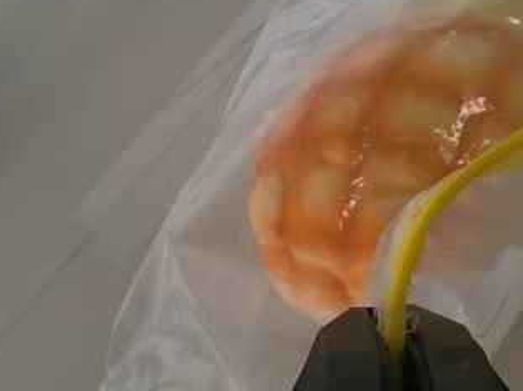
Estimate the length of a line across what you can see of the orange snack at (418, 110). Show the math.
Physical size ≈ 8.6 cm
Edge pixels: (264, 265), (506, 23)
Size in the image = √((506 − 264)² + (265 − 23)²) = 342 px
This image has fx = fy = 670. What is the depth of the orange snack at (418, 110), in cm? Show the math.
Distance = focal length × physical size / size in the image = 670 × 8.6 / 342 = 16.8 cm
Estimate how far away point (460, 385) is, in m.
0.073
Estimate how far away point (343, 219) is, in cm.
15.0
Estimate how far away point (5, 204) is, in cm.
35.4
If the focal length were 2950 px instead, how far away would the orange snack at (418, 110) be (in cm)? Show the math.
Distance = focal length × physical size / size in the image = 2950 × 8.6 / 342 = 74.2 cm
